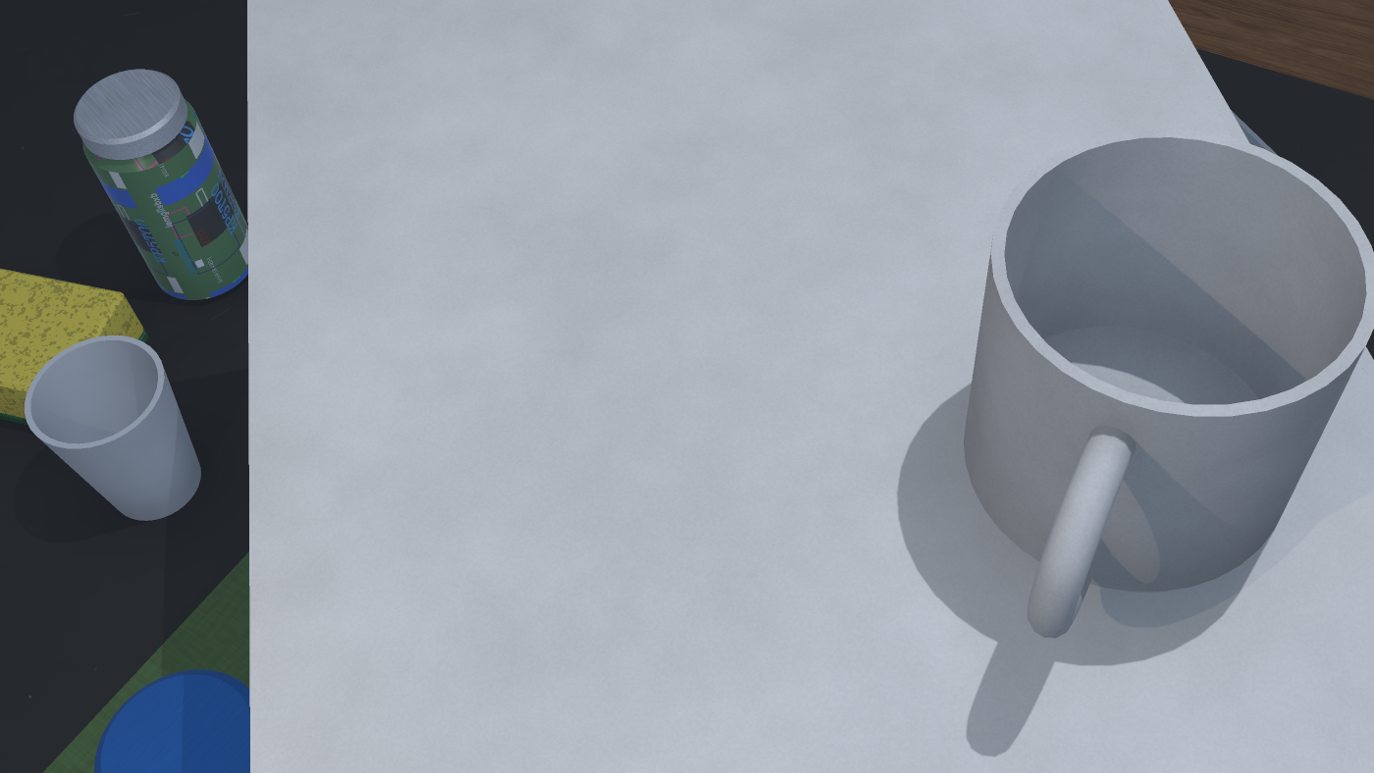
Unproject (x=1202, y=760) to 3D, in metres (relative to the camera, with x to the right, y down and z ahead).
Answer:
(0.119, 0.087, 0.343)

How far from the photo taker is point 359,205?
46.6 cm

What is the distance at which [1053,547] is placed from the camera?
0.311 m

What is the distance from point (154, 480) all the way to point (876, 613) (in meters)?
0.487

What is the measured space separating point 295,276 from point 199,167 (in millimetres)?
378

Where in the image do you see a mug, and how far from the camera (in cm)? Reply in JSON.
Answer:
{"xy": [1164, 318], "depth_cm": 40.5}

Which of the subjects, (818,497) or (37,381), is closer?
(818,497)

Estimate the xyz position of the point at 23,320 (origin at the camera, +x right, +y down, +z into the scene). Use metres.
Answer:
(-0.361, -0.036, 0.806)

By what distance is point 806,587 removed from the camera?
0.377m

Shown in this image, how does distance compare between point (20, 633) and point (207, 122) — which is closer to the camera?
point (20, 633)

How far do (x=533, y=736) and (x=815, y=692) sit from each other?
6.9 cm

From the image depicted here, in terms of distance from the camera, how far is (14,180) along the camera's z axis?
36.51 inches

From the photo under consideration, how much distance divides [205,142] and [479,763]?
53.6 cm

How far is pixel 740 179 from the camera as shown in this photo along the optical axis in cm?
46.1

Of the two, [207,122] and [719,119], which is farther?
[207,122]

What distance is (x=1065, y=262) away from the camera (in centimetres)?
38.6

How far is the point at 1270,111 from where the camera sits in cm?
88.6

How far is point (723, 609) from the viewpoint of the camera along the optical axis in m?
0.375
